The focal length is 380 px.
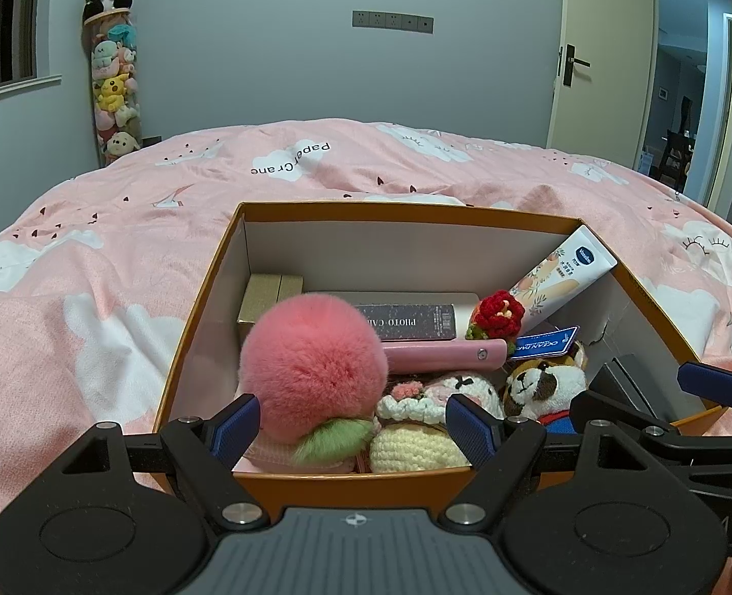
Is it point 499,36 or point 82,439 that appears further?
point 499,36

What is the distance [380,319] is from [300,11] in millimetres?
1990

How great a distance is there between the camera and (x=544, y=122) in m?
1.904

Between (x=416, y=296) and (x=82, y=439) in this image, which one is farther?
(x=416, y=296)

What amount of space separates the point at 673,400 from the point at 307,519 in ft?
0.809

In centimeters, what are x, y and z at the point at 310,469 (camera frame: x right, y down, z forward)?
(-2.6, 8.3, 16.8)

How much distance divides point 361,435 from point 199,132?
46.91 inches

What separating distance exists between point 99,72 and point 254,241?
197.7 centimetres

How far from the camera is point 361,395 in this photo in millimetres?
177

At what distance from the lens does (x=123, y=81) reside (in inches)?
56.01

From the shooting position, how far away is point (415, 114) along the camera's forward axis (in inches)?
74.20

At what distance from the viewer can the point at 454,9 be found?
1563 mm

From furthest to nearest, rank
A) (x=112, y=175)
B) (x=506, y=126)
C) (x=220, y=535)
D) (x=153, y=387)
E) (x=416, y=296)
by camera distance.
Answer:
(x=506, y=126) → (x=112, y=175) → (x=416, y=296) → (x=153, y=387) → (x=220, y=535)

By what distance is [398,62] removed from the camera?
1725 mm

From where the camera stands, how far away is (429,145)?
84.1 centimetres

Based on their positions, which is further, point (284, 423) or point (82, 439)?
point (284, 423)

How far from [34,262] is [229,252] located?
252mm

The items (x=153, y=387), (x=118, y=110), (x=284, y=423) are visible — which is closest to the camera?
(x=284, y=423)

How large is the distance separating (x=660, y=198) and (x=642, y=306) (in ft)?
2.750

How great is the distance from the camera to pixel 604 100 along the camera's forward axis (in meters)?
1.748

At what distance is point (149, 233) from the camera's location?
1.258 feet

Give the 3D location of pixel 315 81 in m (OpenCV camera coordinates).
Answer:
(-0.256, -1.127, 1.744)

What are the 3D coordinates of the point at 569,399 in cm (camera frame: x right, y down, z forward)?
(12.9, 6.3, 21.0)
